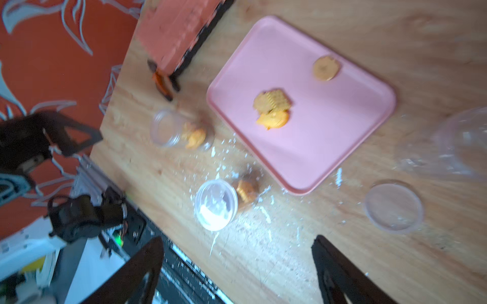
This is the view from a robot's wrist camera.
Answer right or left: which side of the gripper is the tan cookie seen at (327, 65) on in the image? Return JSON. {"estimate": "right"}
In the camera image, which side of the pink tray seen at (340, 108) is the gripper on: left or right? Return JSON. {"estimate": "left"}
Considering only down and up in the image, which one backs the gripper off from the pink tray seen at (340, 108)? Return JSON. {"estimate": "down"}
